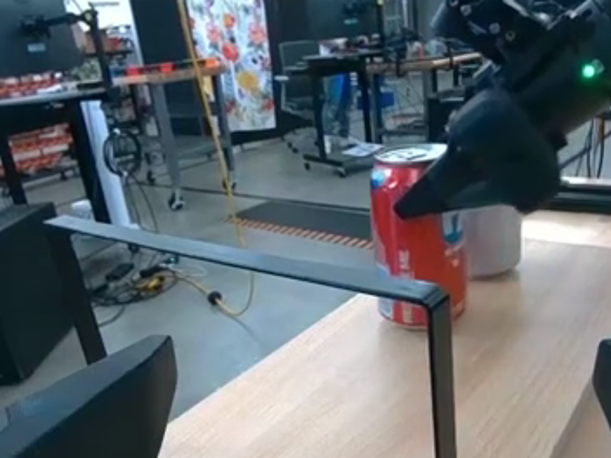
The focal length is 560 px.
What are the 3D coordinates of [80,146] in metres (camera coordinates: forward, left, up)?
(3.533, 1.364, 0.497)

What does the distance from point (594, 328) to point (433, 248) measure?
12.2 cm

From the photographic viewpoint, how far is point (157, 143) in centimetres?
470.8

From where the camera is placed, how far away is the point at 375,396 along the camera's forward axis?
1.042 ft

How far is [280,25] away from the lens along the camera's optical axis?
4.276 metres

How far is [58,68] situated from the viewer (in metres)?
2.820

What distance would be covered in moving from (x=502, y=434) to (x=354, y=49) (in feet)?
14.279

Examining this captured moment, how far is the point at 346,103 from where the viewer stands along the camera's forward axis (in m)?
4.861

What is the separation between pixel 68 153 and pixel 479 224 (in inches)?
147.67

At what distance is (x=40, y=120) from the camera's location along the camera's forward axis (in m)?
3.222

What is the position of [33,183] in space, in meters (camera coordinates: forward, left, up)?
(3.796, 1.774, 0.296)

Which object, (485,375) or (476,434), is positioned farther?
(485,375)

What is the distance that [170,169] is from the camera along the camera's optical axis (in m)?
4.453

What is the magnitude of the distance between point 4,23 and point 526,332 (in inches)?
111.10

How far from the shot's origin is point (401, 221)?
0.373 metres

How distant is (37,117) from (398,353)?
329.9cm

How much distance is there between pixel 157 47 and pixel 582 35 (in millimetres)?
3924

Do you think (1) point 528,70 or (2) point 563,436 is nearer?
(2) point 563,436

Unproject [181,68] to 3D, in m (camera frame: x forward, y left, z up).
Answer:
(3.756, 0.797, 1.035)

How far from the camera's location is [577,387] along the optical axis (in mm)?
307

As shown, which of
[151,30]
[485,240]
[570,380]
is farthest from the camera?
[151,30]

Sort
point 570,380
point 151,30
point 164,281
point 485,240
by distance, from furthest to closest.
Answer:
point 151,30, point 164,281, point 485,240, point 570,380

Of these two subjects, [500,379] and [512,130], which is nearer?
[512,130]
